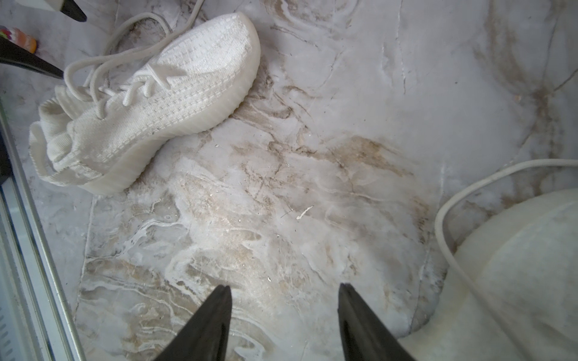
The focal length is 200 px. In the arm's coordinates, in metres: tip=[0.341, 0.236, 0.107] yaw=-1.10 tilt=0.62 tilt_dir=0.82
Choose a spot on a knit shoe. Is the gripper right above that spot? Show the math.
Knit shoe: pixel (101, 131)
Spot straight below the gripper: (309, 251)
Offset right in the picture: about -0.168 m
Offset up in the picture: about 0.096 m
Picture right, in the arm's axes = (cos(yaw), sin(yaw)) = (cos(-1.10), sin(-1.10)) = (0.454, -0.891)
Picture up, in the arm's axes = (-sin(yaw), cos(yaw)) = (0.891, 0.454)
Move = offset right * picture right + offset up * picture up = -0.168 * (0.454, -0.891) + 0.096 * (0.891, 0.454) = (0.009, 0.193) m
Target = tip + move = (0.341, 0.236) + (0.009, 0.193) = (0.350, 0.429) m
Distance to move = sqrt(0.009^2 + 0.193^2) = 0.193 m
Lined up (within 0.02 m)? 0.193 >= 0.02, so no
